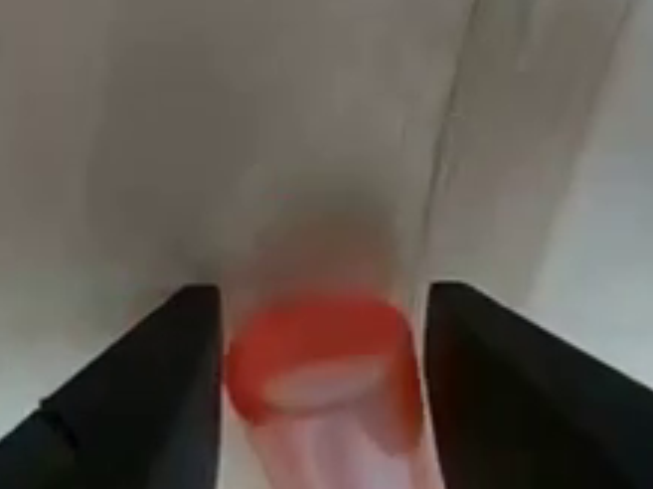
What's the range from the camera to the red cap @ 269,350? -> 0.104 m
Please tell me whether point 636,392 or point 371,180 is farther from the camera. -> point 371,180
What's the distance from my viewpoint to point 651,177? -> 0.116 m
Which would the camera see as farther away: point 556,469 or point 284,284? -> point 284,284
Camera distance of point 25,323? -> 0.099 m
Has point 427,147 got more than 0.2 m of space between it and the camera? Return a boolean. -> false
